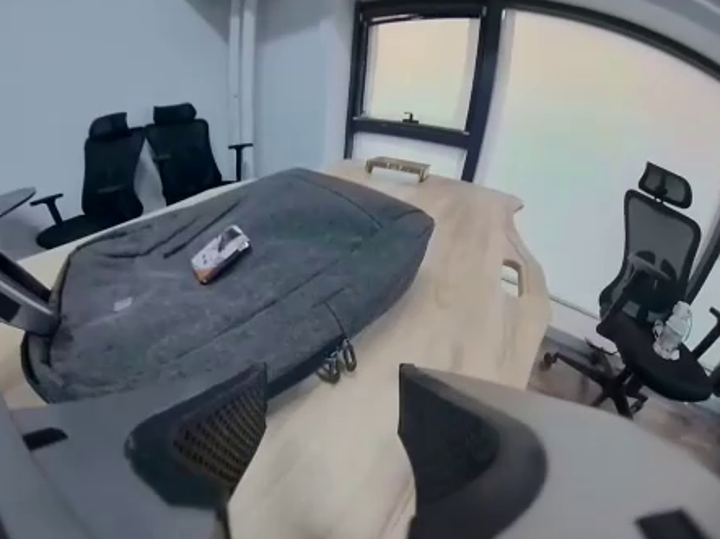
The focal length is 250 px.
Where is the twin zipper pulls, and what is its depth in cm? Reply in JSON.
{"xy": [338, 357], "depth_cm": 18.8}
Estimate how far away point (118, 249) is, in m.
0.27
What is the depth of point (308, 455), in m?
0.14
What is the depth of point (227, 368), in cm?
15.2
